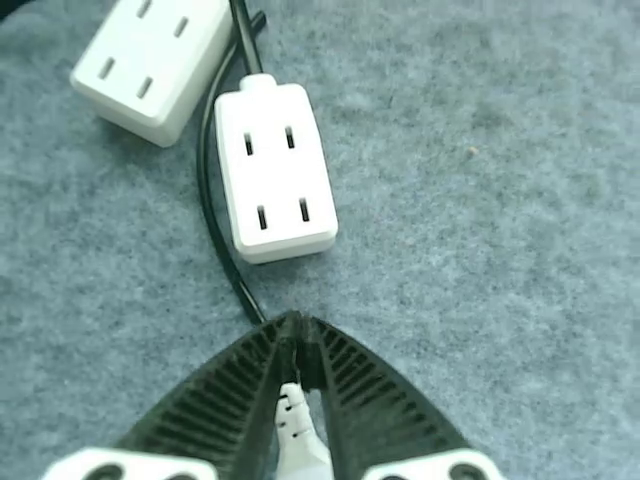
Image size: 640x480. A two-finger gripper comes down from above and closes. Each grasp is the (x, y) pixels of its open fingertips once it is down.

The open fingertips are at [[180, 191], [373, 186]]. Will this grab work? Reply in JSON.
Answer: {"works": true}

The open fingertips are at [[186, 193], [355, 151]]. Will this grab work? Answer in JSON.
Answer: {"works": true}

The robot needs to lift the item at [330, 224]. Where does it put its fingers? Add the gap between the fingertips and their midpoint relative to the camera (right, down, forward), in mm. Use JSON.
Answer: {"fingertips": [[191, 185], [354, 156]], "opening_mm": 52, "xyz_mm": [-18, -22, 143]}

